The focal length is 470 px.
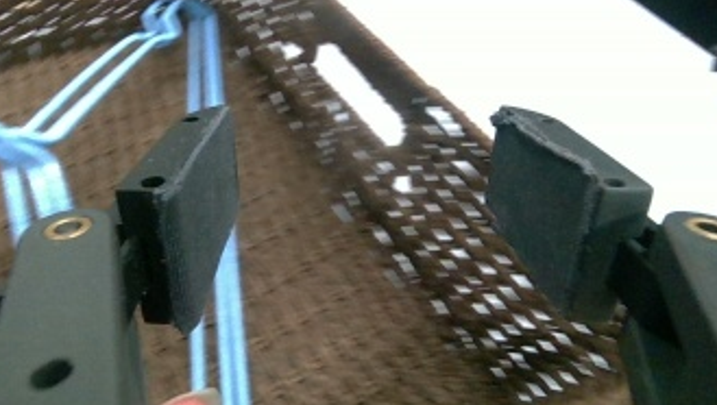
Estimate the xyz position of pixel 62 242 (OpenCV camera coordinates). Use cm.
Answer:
(-4.5, 0.6, 6.9)

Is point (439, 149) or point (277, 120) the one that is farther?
point (277, 120)

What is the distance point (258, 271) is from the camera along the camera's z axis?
265 millimetres

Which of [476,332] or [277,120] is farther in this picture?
[277,120]

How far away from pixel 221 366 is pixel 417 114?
157 millimetres

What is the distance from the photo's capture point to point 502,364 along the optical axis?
0.250 m

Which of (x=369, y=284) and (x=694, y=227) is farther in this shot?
(x=369, y=284)

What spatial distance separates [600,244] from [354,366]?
7.43 inches

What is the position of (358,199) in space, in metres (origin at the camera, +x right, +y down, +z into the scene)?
(0.000, -0.002, 0.297)

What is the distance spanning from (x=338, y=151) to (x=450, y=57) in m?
0.206

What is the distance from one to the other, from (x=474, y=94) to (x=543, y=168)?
0.341 m

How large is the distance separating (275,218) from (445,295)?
109mm

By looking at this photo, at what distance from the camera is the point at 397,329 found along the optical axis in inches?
10.55

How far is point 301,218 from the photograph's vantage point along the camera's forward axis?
292mm

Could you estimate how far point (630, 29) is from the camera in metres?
0.571

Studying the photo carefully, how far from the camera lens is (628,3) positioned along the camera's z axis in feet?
2.011

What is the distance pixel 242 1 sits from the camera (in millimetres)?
324

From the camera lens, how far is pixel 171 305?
8.1cm

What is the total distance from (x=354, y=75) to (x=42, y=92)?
0.205 m

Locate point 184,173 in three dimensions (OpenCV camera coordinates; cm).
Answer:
(-3.0, -0.5, 8.0)

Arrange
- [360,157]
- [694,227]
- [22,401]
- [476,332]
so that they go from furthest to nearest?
[360,157] → [476,332] → [694,227] → [22,401]

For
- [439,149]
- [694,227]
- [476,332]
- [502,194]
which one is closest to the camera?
[694,227]

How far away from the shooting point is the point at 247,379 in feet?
0.758
